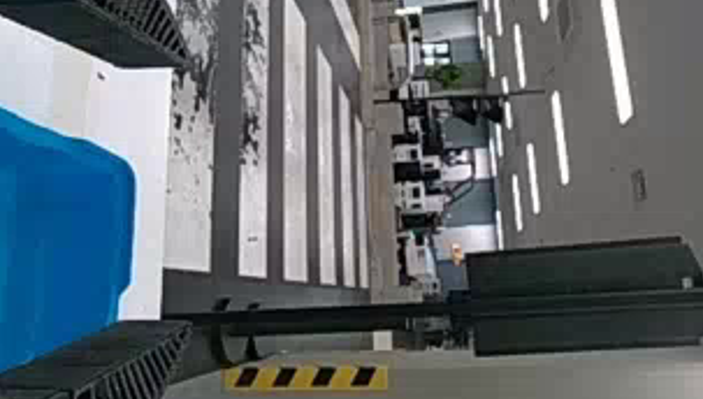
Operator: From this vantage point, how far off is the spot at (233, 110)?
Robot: 275.0cm
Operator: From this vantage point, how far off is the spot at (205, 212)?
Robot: 235.3cm
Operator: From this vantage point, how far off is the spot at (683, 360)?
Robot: 207.9cm
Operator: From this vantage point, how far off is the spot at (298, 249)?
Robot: 366.7cm
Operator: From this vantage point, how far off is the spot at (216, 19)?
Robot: 261.0cm
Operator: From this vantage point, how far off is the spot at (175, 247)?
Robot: 208.2cm
